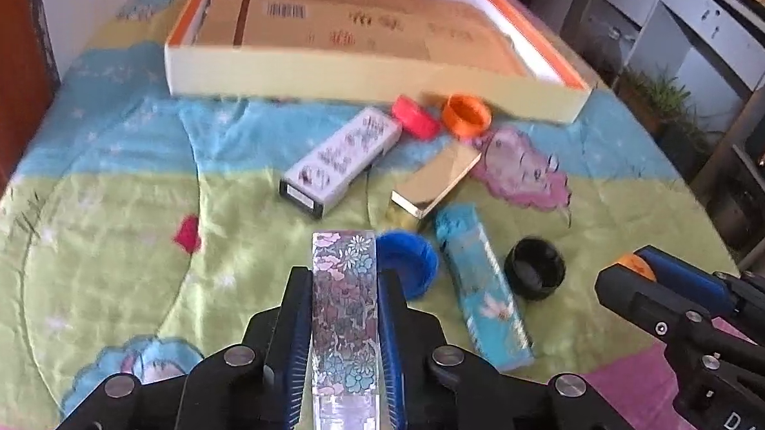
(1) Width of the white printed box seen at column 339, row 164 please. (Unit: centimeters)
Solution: 2.6 cm
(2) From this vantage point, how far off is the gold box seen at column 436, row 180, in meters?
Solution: 0.188 m
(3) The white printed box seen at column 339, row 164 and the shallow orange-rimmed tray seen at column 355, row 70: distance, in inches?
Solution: 2.6 in
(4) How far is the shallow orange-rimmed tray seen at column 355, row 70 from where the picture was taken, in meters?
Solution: 0.229 m
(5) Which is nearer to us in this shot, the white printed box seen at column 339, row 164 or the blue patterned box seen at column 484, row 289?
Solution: the blue patterned box
